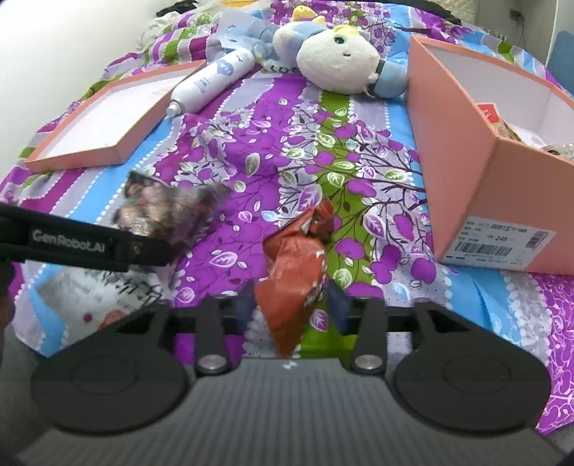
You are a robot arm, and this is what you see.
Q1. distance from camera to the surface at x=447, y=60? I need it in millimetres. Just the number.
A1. 319

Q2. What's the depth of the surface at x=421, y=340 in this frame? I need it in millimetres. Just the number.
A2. 64

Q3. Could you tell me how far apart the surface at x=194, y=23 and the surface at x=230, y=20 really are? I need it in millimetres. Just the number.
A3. 391

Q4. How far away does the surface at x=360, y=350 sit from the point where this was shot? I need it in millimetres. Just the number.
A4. 62

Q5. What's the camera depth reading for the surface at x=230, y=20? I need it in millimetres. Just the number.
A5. 451

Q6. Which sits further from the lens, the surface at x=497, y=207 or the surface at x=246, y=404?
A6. surface at x=497, y=207

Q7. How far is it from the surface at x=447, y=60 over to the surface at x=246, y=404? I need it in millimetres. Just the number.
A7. 486

